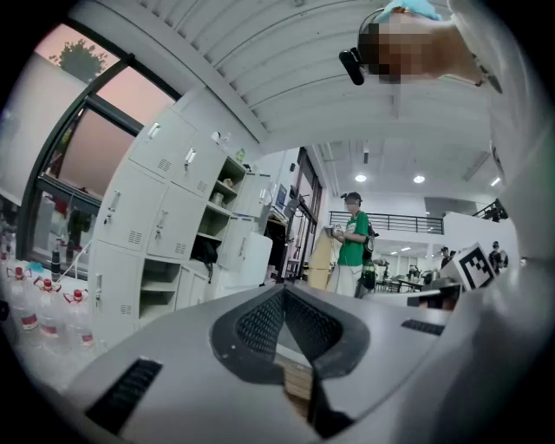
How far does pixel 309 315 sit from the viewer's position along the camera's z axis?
74 millimetres

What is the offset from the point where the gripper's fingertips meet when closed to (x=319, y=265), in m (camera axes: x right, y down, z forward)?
(0.449, 0.451, 1.315)

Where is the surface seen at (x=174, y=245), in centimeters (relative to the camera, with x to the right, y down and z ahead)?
(-66.8, 15.4, 70.2)

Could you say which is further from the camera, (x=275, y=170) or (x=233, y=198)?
(x=275, y=170)

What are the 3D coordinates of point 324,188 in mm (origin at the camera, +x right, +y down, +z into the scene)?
(2431, -1787, 6744)

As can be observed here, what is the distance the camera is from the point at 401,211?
4.908m

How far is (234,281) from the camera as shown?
3.405 feet

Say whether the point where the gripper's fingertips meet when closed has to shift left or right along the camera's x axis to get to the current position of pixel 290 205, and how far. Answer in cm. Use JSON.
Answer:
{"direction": "right", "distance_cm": 11.7}

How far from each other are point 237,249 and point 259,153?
1.682 meters

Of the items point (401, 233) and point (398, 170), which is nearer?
point (398, 170)

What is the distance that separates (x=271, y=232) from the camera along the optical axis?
2200 millimetres

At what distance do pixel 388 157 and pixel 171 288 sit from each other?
6.260 metres

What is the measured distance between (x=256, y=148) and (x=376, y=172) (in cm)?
527.5

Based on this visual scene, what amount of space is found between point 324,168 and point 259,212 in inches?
218.77

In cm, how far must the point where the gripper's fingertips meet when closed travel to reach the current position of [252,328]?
5.2

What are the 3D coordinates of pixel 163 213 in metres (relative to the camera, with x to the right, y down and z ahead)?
(-0.690, -0.048, 0.632)

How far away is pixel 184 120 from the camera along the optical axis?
2.076ft

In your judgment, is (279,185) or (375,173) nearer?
(279,185)

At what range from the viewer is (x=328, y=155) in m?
4.915

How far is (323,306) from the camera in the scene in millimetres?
70

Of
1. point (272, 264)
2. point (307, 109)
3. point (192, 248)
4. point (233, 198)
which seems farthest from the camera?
point (272, 264)

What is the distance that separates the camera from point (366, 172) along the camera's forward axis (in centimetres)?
485.7

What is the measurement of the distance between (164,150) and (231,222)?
717 mm

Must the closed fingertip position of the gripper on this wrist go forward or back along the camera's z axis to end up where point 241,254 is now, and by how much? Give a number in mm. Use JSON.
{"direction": "forward", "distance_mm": 828}

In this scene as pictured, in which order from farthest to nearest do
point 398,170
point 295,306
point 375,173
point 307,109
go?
point 375,173 > point 398,170 > point 307,109 > point 295,306

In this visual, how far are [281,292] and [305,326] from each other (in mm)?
32

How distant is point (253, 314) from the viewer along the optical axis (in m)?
0.069
